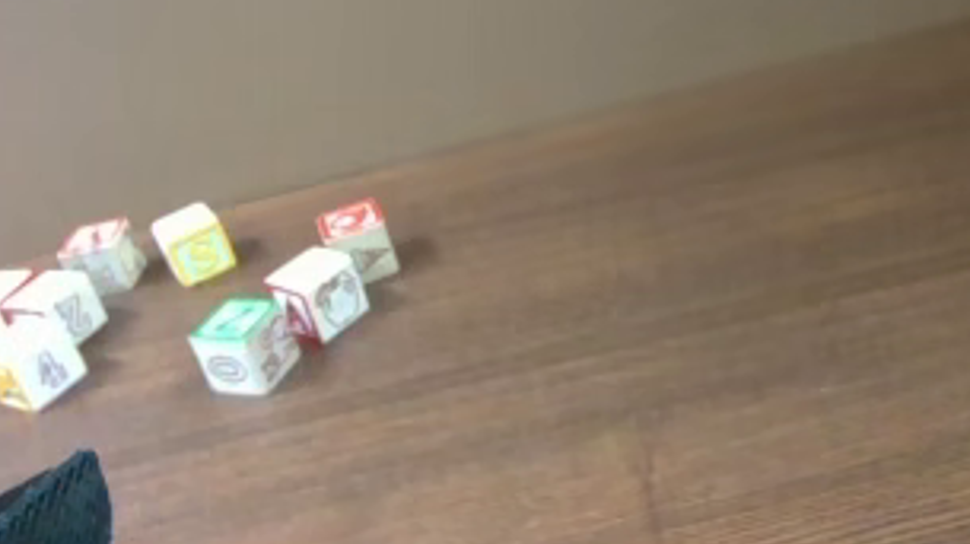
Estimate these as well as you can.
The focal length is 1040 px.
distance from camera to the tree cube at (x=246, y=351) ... 429 millimeters
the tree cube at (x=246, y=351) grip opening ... 43 millimeters
